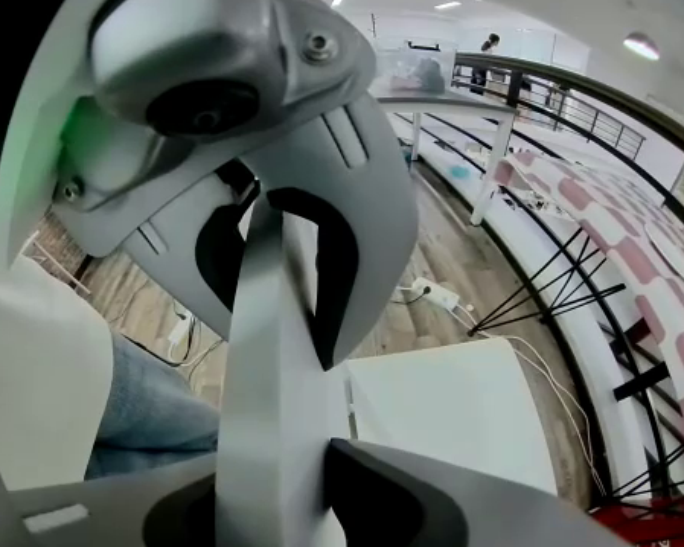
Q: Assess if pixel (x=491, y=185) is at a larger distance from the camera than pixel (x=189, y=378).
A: Yes
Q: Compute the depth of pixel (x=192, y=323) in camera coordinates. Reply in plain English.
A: I'd say 104.0 cm.
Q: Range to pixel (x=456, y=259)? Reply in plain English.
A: Roughly 126.1 cm.
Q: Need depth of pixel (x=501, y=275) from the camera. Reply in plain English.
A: Its depth is about 117.6 cm.
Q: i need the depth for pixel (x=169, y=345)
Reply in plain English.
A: 96.2 cm, roughly.
